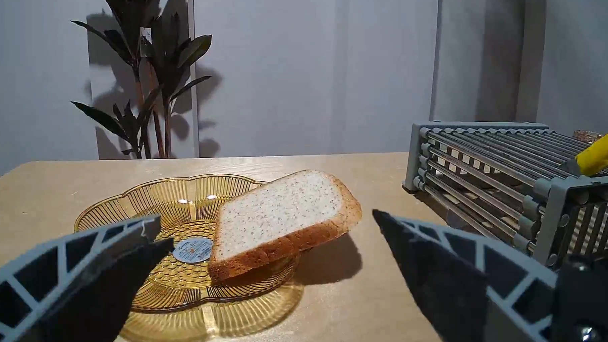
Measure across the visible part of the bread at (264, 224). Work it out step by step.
Actual span ≈ 12.9 cm
Opposite edges: (213, 245), (349, 192)
Span in pixels = √((349 - 213)² + (245 - 192)²) = 146 px
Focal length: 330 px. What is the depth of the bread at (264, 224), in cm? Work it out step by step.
Depth = focal length · actual span / span in pixels = 330 · 12.9 / 146 = 29.2 cm
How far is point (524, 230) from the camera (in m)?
0.230
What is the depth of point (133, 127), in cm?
135.5
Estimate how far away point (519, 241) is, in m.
0.233
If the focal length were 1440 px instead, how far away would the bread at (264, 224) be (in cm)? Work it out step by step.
Depth = focal length · actual span / span in pixels = 1440 · 12.9 / 146 = 127.2 cm
